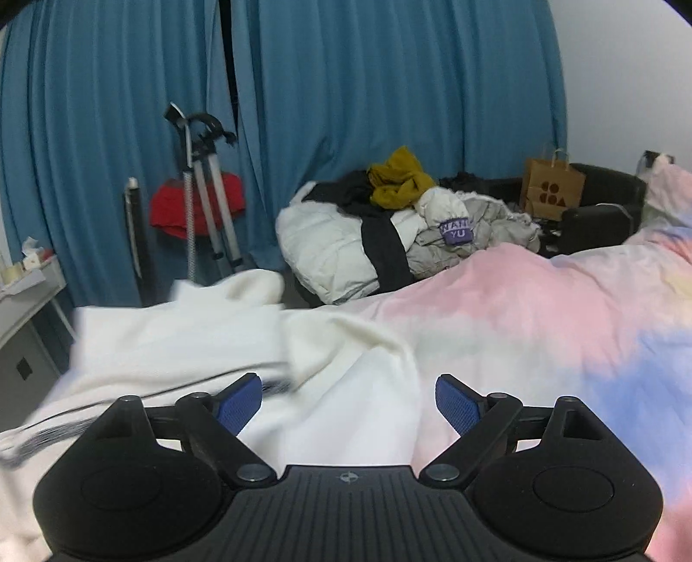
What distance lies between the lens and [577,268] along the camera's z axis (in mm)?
559

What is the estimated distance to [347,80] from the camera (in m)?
1.247

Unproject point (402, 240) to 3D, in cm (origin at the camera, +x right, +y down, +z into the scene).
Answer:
(15.9, -18.9, 100.5)

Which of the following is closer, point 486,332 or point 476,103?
point 486,332

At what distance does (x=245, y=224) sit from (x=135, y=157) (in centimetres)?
65.9

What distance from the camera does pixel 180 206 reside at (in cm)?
123.9

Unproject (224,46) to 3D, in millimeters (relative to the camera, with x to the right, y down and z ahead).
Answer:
(-603, -1201, 1095)

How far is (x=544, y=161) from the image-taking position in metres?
1.327

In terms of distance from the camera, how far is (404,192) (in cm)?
106.2

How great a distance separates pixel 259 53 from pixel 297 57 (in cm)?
18.2

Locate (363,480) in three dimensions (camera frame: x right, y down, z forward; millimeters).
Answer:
(2, 36, 58)

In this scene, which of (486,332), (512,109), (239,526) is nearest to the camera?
(239,526)

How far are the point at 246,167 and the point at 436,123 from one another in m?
0.945

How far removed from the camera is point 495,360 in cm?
40.5

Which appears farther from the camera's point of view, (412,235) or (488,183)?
(488,183)

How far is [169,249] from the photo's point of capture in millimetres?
1389

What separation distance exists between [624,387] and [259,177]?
1.506 metres

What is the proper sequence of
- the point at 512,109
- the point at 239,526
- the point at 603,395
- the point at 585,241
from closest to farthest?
the point at 239,526 < the point at 603,395 < the point at 585,241 < the point at 512,109

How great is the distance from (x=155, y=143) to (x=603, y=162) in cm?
238.7

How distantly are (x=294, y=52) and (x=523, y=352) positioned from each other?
148.2 centimetres

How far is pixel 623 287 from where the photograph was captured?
495mm

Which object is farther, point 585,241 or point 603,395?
point 585,241

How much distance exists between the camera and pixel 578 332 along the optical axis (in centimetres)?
42.5
